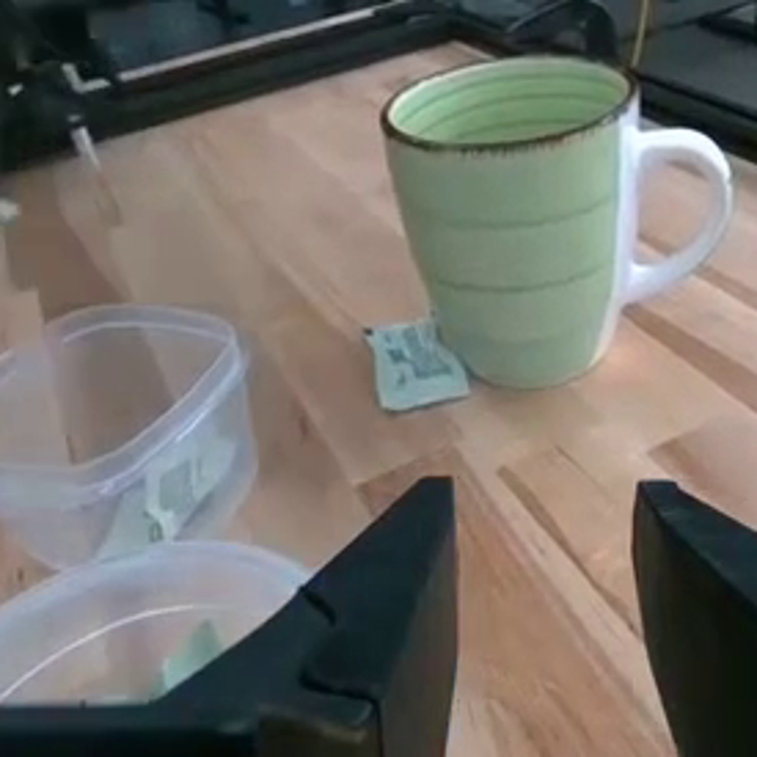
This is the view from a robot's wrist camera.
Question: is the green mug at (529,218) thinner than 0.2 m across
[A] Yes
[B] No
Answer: A

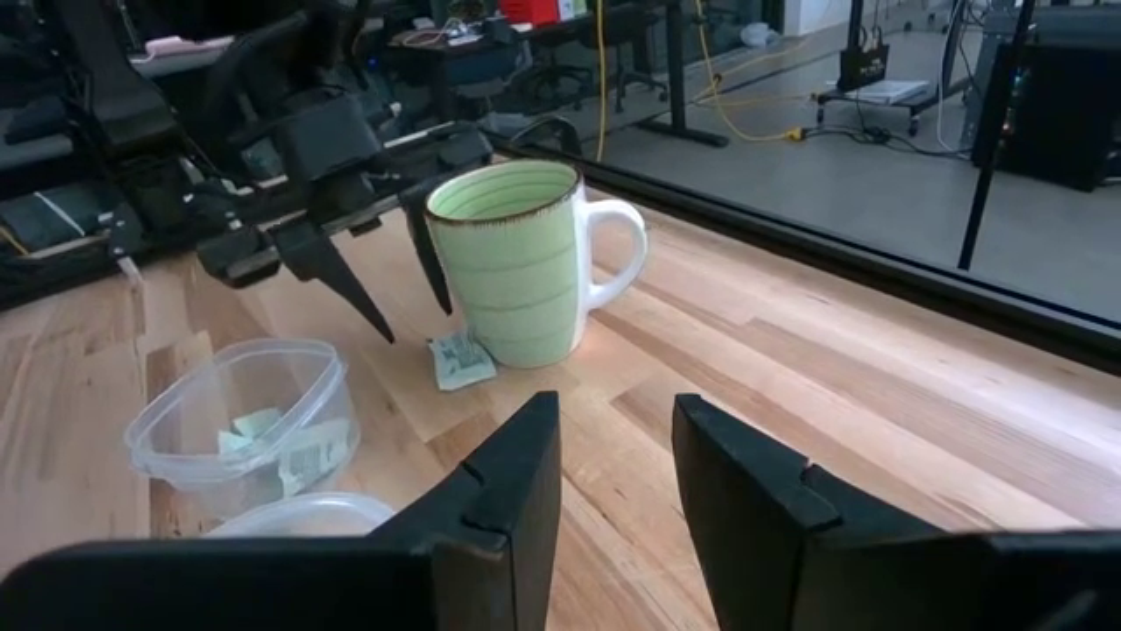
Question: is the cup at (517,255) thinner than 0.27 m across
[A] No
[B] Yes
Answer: B

